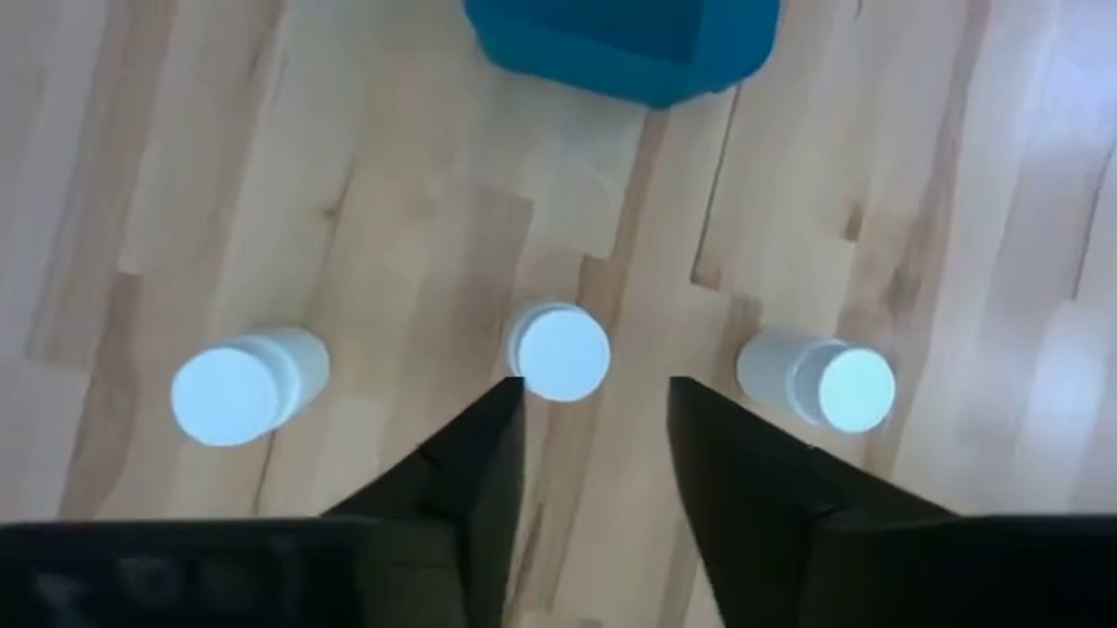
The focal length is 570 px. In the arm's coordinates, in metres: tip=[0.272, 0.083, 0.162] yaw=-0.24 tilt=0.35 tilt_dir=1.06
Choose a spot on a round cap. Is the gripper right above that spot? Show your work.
Round cap: pixel (561, 351)
Spot straight below the gripper: (558, 353)
Gap right in the image ≈ 0.001 m
Gap up in the image ≈ 0.000 m
Image right, in the arm's axes = (cos(yaw), sin(yaw)) = (cos(-0.24), sin(-0.24)) = (0.971, -0.238)
Image up, in the arm's axes = (-sin(yaw), cos(yaw)) = (0.238, 0.971)
Move = gap right × image right + gap up × image up = 0.001 × (0.971, -0.238) + 0.000 × (0.238, 0.971) = (0.001, 0.000) m
New position = tip + move = (0.272, 0.083) + (0.001, 0.000) = (0.273, 0.083) m
Distance to move = √(0.001² + 0.000²) = 0.001 m
Lined up (within 0.02 m)? 0.001 < 0.02, so yes
